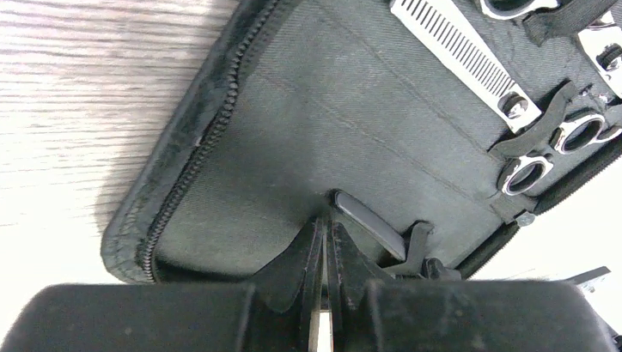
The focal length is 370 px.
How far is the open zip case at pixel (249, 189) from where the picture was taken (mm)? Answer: 125
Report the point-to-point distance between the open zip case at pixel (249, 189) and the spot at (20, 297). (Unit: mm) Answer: 80
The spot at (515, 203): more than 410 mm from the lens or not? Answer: No.
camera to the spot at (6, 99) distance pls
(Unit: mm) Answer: 85
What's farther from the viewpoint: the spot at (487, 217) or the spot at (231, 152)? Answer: spot at (487, 217)
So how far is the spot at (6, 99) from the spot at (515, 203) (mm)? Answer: 219
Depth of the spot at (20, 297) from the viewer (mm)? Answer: 122
